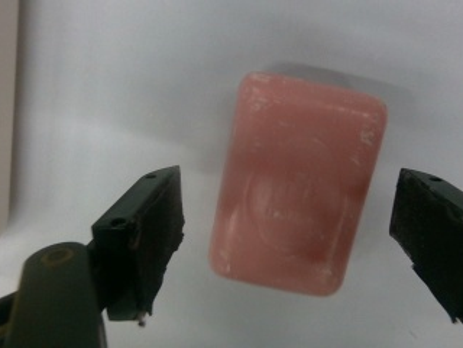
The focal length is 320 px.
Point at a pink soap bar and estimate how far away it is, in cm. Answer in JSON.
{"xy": [308, 129], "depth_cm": 10.4}
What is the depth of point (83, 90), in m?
0.130
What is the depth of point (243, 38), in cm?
12.6
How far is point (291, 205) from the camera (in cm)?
10.9
